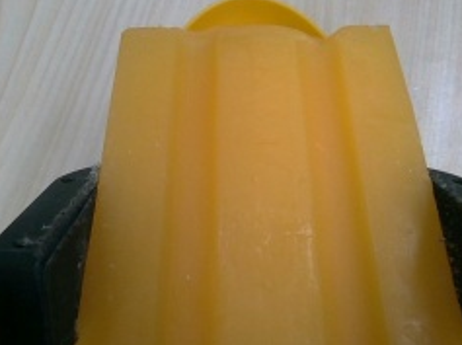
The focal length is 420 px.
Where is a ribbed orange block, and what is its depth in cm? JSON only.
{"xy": [268, 287], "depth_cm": 7.5}
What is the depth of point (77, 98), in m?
0.211
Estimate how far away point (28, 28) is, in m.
0.226
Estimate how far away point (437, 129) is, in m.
0.195
